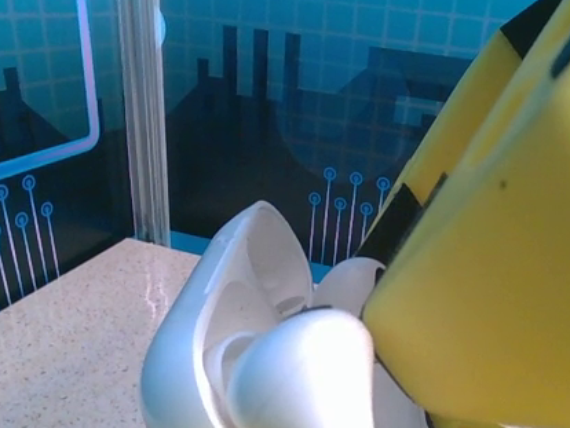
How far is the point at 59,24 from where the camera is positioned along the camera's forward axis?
2.117ft

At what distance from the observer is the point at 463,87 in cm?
11.3

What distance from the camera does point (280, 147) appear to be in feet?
2.412

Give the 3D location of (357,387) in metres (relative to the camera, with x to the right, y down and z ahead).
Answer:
(0.008, 0.020, 0.059)

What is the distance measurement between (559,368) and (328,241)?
710mm

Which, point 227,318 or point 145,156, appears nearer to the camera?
point 227,318

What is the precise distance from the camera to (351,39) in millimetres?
648

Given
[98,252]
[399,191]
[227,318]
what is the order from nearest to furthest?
[227,318]
[399,191]
[98,252]

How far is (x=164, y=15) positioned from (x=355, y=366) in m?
0.746

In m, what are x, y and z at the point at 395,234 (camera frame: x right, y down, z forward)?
(0.024, 0.004, 0.113)

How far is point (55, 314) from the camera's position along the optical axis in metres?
0.620

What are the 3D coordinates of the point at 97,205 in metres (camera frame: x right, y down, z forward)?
(-0.250, -0.010, 0.754)

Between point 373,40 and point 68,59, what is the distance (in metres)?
0.359

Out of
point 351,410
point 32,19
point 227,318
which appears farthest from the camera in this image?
point 32,19

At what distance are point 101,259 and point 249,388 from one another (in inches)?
28.41

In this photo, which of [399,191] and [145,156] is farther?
[145,156]

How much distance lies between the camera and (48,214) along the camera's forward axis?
2.229 feet

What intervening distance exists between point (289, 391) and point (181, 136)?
0.757m

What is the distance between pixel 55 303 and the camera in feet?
2.102

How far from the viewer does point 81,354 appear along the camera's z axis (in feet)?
1.825

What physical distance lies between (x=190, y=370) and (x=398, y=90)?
620 mm

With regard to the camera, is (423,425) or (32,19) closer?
(423,425)

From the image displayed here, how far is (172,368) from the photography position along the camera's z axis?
0.068m
